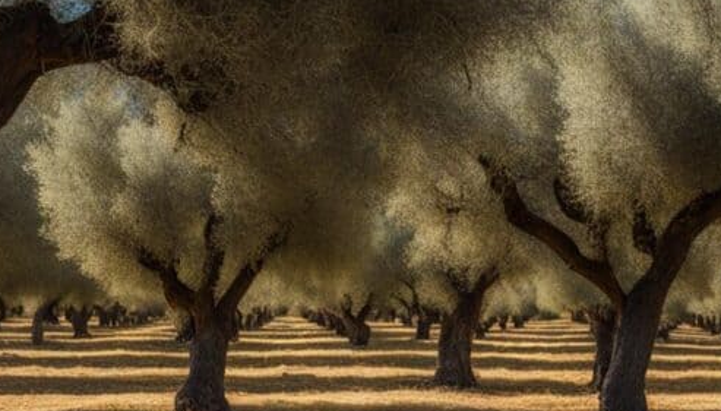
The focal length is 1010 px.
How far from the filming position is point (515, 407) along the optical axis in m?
25.3

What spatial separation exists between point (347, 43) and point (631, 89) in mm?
8288

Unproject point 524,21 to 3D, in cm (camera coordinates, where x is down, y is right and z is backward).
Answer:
(-192, 172, -1066)

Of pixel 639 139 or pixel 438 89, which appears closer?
pixel 438 89

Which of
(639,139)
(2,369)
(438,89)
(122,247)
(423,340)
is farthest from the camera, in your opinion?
(423,340)

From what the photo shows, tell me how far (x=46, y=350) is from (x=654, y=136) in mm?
38446

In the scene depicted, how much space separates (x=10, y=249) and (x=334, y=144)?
16441 millimetres

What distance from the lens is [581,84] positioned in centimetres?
1717

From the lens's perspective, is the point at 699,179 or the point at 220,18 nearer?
the point at 220,18

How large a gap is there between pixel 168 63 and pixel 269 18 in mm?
1081

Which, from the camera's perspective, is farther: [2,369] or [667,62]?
[2,369]

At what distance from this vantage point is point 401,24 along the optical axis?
398 inches

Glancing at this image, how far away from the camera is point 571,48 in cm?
1711

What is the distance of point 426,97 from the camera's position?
1146 centimetres

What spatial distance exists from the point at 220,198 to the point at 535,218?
243 inches

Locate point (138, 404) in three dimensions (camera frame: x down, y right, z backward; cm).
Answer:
(489, -543, -2479)

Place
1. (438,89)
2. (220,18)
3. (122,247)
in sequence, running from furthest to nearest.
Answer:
(122,247)
(438,89)
(220,18)

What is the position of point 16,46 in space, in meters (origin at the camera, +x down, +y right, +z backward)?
(-1.44, -3.13, -9.52)

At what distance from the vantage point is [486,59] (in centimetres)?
1089

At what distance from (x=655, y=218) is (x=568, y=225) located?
2951 mm

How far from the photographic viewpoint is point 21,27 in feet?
31.5

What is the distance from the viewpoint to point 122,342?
187ft

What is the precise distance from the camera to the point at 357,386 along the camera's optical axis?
30312mm
